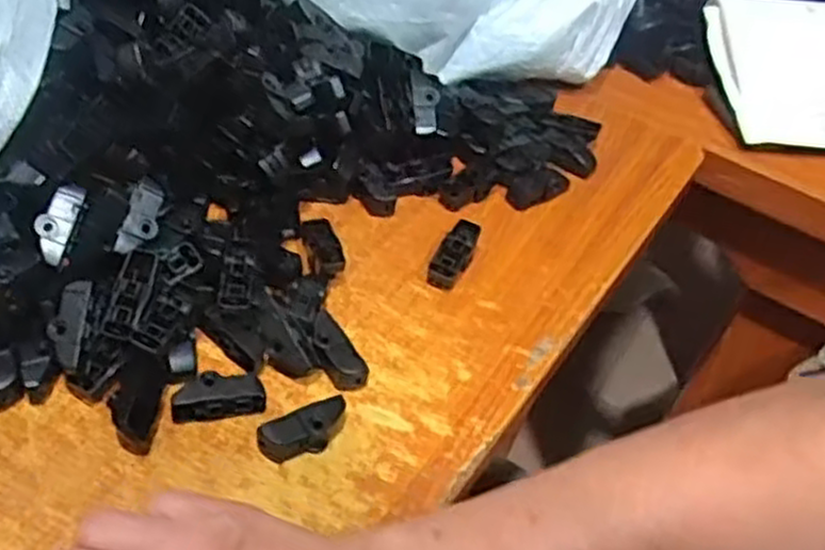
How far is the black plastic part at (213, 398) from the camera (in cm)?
41.0
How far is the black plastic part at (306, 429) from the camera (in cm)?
40.0
